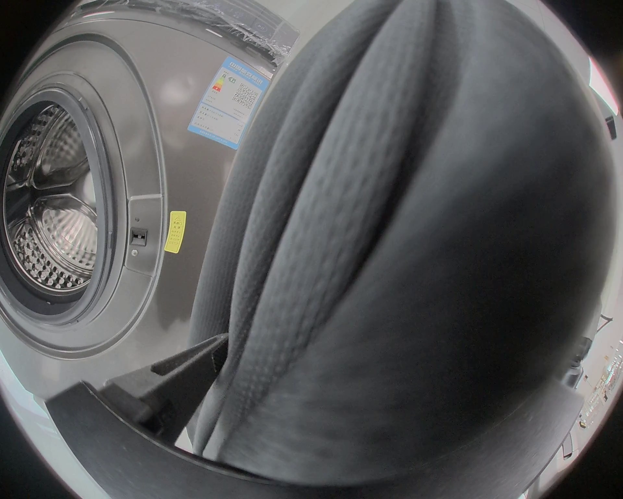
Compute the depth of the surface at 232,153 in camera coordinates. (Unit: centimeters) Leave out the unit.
18.2
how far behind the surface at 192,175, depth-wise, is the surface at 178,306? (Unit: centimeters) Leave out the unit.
4.1
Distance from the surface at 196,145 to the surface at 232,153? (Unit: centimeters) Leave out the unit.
4.5
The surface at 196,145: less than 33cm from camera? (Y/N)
Y
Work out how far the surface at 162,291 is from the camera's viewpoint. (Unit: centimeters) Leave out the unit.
18.1
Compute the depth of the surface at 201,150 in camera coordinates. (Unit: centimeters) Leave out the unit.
15.7
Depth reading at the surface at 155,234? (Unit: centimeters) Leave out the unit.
15.8
